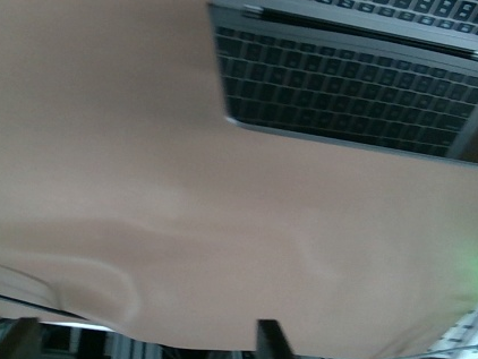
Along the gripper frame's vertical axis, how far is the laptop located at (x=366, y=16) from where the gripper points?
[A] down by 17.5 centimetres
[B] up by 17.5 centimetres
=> B
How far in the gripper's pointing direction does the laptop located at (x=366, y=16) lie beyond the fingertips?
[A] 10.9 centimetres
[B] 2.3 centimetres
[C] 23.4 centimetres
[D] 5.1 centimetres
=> C
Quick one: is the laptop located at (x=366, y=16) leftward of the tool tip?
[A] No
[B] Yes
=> A
